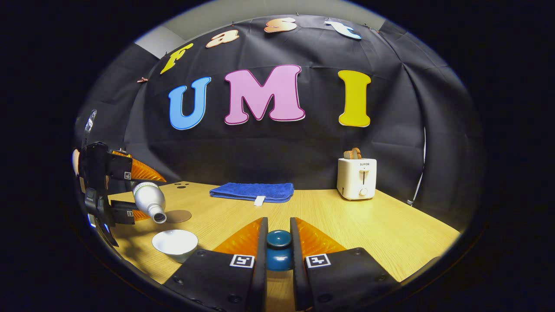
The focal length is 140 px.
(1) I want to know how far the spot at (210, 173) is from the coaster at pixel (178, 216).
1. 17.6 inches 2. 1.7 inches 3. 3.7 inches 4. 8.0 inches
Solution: 1.
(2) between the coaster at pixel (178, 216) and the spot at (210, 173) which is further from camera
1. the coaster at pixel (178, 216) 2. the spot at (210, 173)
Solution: 2.
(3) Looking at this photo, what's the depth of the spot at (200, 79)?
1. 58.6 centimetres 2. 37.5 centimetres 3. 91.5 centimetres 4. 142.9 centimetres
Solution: 1.
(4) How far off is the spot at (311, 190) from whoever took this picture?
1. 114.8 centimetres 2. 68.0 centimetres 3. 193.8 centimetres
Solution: 2.
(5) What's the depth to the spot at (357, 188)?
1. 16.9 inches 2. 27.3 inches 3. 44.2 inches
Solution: 1.
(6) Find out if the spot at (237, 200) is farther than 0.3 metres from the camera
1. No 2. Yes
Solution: 2.
